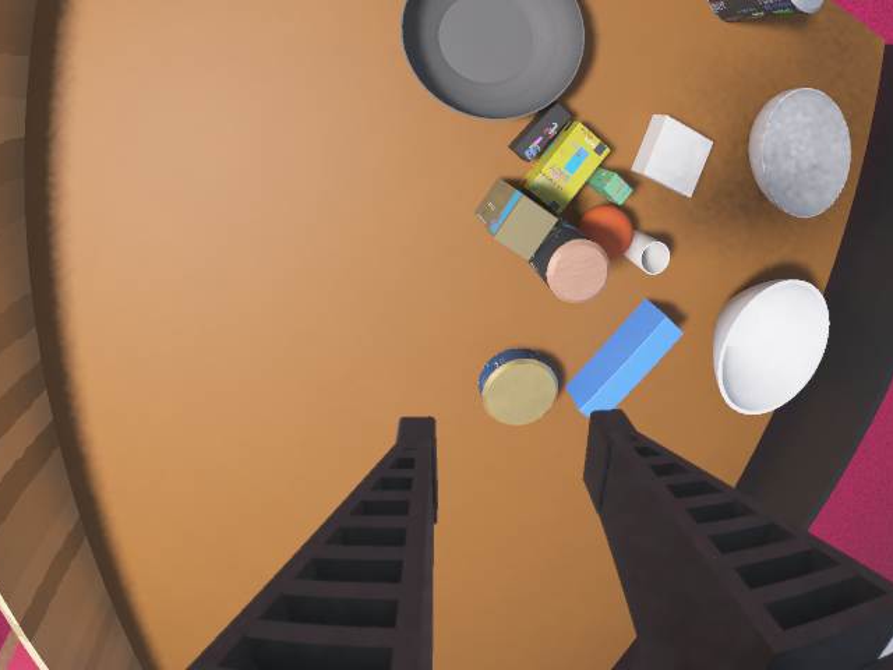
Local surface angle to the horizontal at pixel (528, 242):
0 degrees
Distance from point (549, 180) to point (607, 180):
5.5 cm
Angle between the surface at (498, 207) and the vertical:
0 degrees
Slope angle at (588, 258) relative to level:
0 degrees
